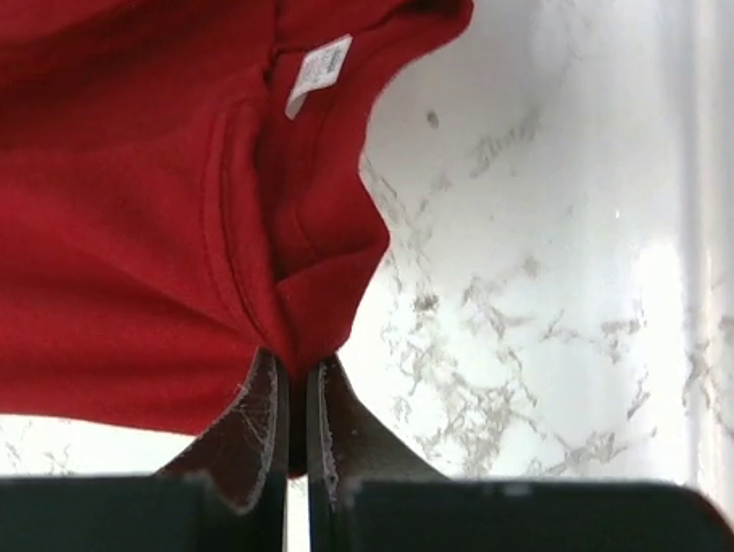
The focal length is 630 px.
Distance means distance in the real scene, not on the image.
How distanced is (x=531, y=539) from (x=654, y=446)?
0.273 metres

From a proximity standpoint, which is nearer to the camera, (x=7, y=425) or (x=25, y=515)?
(x=25, y=515)

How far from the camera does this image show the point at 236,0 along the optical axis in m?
0.270

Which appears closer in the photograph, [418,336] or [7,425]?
[418,336]

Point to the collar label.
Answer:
(316,68)

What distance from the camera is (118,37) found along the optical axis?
0.270m

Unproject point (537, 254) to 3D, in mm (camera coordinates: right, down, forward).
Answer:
(73, -9, 279)

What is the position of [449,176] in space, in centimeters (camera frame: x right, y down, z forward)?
(3.6, -4.4, 28.7)

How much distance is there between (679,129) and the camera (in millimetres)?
256

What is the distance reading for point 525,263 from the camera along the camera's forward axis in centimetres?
28.1

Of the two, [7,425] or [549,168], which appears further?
[7,425]

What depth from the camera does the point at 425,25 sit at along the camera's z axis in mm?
249

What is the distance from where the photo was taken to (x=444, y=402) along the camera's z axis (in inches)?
11.89

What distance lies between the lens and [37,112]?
271mm

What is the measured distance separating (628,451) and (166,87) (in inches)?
9.91

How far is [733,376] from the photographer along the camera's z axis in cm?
26.2

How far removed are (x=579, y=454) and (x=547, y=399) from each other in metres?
0.027

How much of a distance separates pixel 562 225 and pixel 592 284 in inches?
1.11
